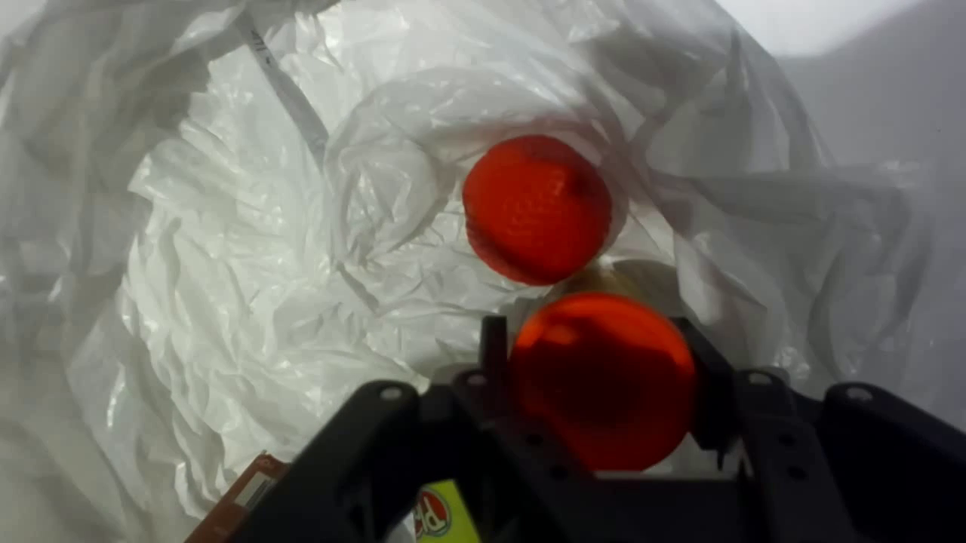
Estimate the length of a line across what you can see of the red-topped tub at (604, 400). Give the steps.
Real size ≈ 5.1 cm
Opposite edges: (534, 314), (682, 439)
Size in pixels = √((682 − 534)² + (439 − 314)²) = 194 px
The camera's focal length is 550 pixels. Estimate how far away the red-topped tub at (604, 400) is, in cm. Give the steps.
Depth = focal length × real size / size in pixels = 550 × 5.1 / 194 = 14.5 cm
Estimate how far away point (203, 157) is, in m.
0.189
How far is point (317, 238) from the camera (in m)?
0.196
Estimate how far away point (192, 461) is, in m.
0.227
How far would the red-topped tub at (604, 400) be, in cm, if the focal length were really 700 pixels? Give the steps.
Depth = focal length × real size / size in pixels = 700 × 5.1 / 194 = 18.4 cm
